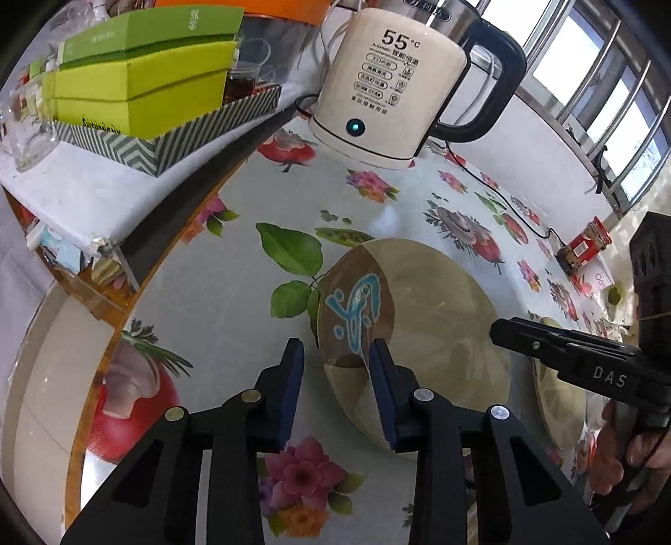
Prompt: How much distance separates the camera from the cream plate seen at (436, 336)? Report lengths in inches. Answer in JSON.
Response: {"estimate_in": 6.3}

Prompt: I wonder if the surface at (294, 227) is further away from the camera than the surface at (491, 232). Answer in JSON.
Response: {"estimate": false}

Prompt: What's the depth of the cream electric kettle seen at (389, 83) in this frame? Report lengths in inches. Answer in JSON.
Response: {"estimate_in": 7.6}

